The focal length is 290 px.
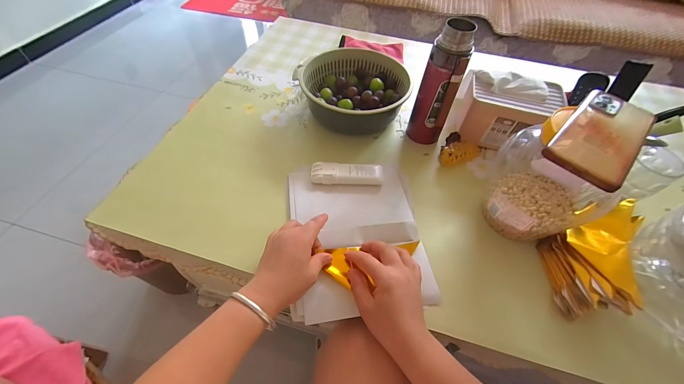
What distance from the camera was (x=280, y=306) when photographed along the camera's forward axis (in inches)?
12.86

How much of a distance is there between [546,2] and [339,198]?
139.0 centimetres

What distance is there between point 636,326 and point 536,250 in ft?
0.464

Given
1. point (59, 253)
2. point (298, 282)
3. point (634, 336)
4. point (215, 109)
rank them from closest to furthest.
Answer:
1. point (298, 282)
2. point (634, 336)
3. point (215, 109)
4. point (59, 253)

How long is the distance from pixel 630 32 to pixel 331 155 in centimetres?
124.9

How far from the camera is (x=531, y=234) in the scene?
43.0 cm

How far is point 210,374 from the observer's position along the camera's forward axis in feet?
0.864

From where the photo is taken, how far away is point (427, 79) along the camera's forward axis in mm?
504

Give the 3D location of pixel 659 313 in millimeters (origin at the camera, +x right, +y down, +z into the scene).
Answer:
(427, 163, 389)

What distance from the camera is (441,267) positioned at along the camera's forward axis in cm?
44.0

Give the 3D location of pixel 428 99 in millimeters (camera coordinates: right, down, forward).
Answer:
(155, -166, 518)

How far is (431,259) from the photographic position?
0.447 m

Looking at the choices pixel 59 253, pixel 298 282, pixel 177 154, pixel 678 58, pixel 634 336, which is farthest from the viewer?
pixel 678 58

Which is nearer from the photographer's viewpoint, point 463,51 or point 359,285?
point 359,285

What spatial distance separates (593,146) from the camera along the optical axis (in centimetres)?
31.5

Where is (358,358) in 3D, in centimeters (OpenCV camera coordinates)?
(2.0, 21.0, 36.3)

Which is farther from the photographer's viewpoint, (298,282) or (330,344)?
(330,344)

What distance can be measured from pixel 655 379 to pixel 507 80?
497 millimetres

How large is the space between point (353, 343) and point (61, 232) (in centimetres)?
133.5

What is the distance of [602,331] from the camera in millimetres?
382

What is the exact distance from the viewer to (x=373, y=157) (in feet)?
1.841

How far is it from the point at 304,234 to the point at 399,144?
0.313 metres

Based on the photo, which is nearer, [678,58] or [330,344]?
[330,344]
